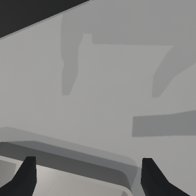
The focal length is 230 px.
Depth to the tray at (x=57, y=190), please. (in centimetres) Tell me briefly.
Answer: 25 cm, roughly.
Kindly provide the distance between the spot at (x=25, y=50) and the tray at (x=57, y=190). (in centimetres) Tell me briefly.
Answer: Close to 15 cm.
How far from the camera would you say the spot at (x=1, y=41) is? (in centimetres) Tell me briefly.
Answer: 21 cm or so.
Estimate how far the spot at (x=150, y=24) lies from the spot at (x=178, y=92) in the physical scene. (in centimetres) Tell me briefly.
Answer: Estimated: 7 cm.
